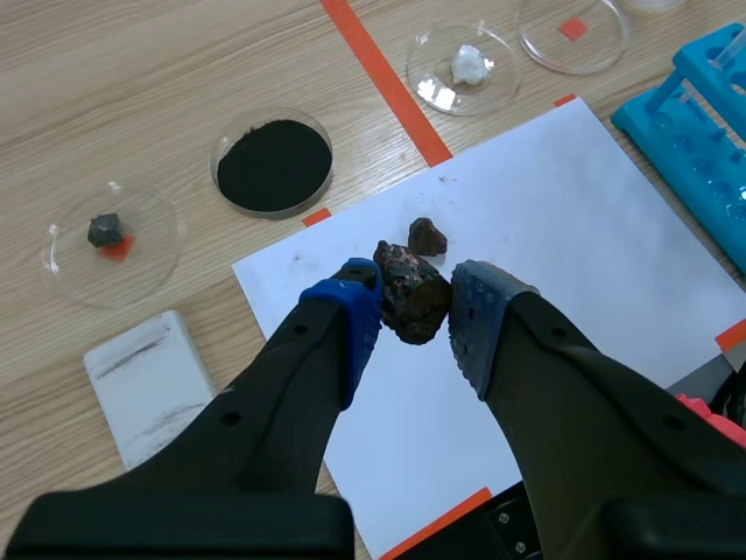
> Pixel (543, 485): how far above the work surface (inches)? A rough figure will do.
7 in.
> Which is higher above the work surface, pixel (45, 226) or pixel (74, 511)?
Pixel (74, 511).
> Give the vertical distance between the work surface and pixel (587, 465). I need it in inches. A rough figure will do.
8 in.
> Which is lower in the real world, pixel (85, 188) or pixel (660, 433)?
Pixel (85, 188).
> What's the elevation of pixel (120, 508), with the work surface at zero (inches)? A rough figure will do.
9 in.
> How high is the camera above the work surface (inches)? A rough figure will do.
11 in.
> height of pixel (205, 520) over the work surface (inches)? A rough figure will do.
9 in.
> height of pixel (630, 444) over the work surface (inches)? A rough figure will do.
8 in.
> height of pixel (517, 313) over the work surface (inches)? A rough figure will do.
7 in.
